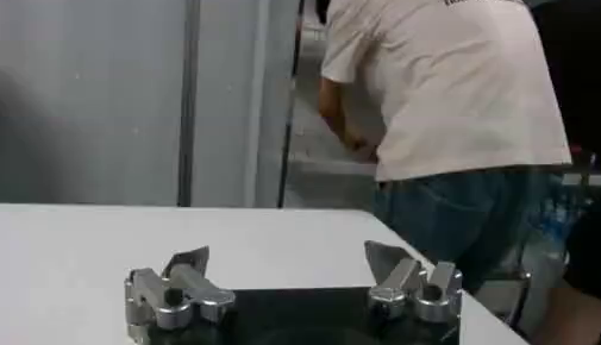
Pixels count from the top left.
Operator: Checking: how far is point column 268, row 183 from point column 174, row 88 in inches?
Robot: 28.0 inches
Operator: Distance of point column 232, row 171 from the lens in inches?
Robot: 74.0 inches
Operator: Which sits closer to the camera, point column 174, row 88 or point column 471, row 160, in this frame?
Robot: point column 471, row 160
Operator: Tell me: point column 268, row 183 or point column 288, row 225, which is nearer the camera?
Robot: point column 288, row 225
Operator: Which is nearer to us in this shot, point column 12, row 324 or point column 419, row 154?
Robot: point column 12, row 324
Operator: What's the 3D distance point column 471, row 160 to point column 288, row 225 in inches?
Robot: 13.0 inches
